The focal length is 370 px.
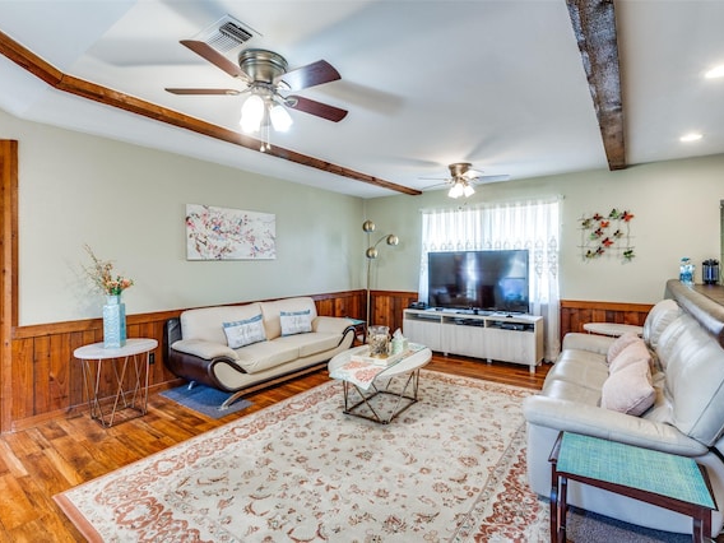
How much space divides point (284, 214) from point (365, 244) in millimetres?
1885

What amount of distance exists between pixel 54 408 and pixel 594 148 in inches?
220

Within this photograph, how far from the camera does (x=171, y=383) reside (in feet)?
12.8

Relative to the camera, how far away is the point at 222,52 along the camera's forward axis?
2046mm

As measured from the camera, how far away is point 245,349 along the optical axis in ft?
12.8

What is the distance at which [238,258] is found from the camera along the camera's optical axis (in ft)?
15.0

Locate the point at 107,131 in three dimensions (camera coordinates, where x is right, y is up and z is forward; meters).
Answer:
(-2.26, 1.24, 3.29)

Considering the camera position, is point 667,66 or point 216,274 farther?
point 216,274

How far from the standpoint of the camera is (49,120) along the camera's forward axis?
303 centimetres

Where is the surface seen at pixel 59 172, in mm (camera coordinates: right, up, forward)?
(-2598, 848, 3183)

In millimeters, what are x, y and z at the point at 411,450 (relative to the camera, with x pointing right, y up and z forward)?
(348, -1270, 2633)

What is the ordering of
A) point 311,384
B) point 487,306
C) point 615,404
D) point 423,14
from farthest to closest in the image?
1. point 487,306
2. point 311,384
3. point 615,404
4. point 423,14

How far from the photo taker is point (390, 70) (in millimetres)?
2246

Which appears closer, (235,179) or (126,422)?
(126,422)

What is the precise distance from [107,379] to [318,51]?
3.42 m

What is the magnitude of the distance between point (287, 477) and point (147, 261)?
2622mm

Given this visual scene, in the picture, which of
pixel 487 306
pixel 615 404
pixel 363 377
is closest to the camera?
pixel 615 404

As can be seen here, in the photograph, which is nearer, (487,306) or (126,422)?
(126,422)

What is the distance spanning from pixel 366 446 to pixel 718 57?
10.6ft

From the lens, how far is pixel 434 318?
217 inches

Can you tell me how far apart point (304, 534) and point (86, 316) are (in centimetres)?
282

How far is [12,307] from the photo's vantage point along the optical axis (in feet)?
9.67

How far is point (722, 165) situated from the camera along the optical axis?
157 inches
